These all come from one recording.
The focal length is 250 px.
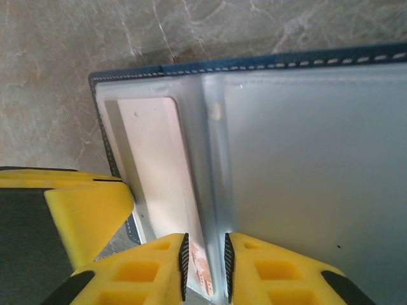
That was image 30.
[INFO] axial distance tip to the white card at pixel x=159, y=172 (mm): 20
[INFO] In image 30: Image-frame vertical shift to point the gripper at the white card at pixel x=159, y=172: up
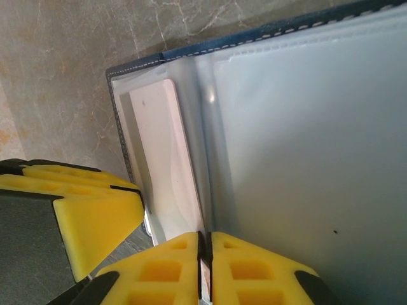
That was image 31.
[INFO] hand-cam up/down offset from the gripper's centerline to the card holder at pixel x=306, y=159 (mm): 41 up
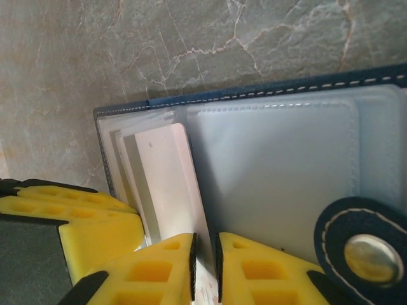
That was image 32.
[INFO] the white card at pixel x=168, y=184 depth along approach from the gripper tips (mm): 18
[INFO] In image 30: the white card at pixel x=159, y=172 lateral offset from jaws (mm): 20 left
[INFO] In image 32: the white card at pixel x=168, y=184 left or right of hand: left
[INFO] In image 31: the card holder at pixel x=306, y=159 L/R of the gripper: right
